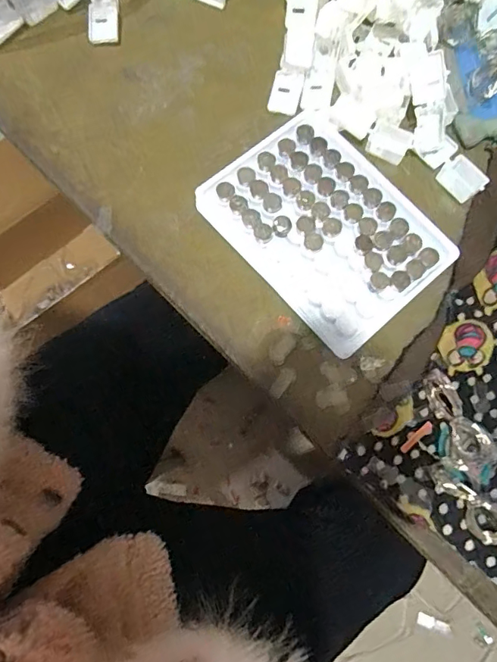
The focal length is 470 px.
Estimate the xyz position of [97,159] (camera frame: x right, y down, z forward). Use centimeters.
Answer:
(-9.6, -10.9, 29.7)

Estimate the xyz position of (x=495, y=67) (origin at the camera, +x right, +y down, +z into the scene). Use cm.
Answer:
(16.1, -17.2, 30.5)

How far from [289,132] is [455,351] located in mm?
164

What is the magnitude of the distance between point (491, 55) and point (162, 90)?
0.22m

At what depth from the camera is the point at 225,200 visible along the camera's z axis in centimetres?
27.3

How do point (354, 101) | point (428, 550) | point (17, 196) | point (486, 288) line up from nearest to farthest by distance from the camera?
point (428, 550)
point (486, 288)
point (354, 101)
point (17, 196)

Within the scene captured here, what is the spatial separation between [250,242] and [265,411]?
2.251 ft

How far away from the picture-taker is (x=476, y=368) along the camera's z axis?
264 millimetres

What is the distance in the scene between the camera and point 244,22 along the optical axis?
330mm

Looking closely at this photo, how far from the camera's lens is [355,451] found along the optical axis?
0.821ft

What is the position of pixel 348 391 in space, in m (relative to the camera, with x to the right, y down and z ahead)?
(0.057, 0.034, 0.264)

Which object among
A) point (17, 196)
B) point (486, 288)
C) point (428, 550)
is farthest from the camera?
point (17, 196)

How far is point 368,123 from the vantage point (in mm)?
300

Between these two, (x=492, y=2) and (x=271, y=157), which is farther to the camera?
(x=492, y=2)

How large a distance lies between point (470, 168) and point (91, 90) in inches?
9.86

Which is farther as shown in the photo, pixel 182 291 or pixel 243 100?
pixel 243 100

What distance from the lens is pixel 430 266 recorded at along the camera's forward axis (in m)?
0.27

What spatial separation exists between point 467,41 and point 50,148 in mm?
282

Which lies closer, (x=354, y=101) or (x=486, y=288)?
(x=486, y=288)

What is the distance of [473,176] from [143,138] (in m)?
0.21

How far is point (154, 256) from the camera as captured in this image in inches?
11.07

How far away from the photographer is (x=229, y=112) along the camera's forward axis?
12.11 inches

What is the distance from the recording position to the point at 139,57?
0.32m
